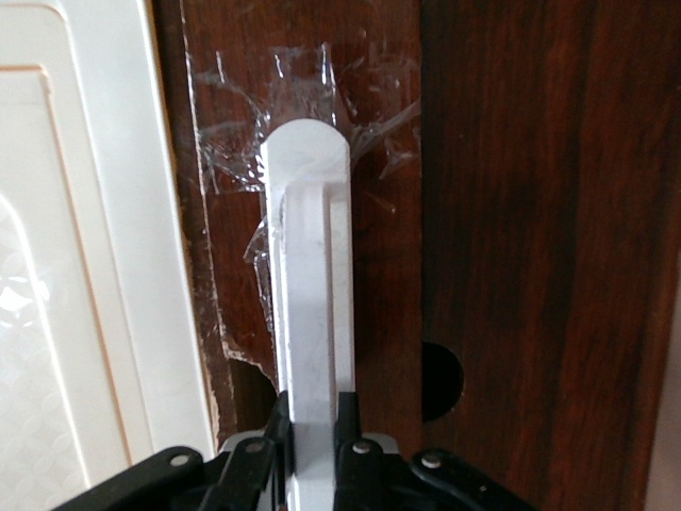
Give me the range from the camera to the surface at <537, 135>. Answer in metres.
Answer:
0.161 metres
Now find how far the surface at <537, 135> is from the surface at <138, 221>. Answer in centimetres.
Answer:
16.0 centimetres
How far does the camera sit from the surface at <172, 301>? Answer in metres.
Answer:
0.172 metres
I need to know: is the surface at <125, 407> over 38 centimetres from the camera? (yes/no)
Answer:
no
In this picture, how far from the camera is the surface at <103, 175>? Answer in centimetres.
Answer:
15.6 centimetres
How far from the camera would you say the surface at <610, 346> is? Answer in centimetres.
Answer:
18.5 centimetres
